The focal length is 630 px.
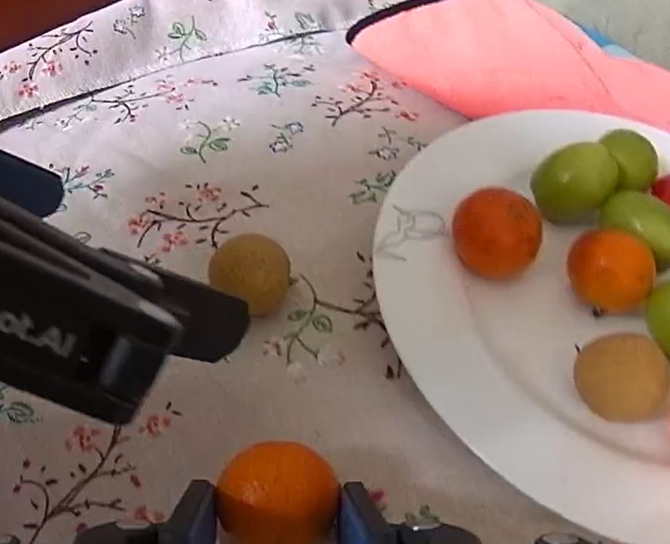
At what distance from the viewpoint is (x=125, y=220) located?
254 mm

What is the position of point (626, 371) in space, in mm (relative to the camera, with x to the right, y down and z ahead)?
(85, 26, 169)

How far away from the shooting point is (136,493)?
172 mm

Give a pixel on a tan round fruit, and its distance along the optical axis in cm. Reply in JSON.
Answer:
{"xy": [250, 274], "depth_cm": 20.7}

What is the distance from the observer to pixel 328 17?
39.0 centimetres

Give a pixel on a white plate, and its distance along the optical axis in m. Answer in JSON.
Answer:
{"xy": [487, 372], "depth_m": 0.187}

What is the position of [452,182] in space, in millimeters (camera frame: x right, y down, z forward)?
(46, -35, 245)

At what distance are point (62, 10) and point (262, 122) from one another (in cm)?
16.4

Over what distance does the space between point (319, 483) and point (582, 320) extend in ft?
0.398

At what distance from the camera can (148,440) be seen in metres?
0.184

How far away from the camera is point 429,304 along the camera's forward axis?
0.664 feet

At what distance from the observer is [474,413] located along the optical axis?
0.571 feet

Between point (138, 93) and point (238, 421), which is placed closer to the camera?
point (238, 421)

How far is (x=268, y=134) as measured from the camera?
29.3 cm

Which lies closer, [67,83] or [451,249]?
[451,249]

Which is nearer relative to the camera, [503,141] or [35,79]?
[503,141]

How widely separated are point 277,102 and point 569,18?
0.855ft

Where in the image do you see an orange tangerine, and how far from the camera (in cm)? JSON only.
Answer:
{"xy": [278, 500], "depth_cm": 12.4}

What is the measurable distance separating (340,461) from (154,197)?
0.473ft

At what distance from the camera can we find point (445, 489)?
170mm
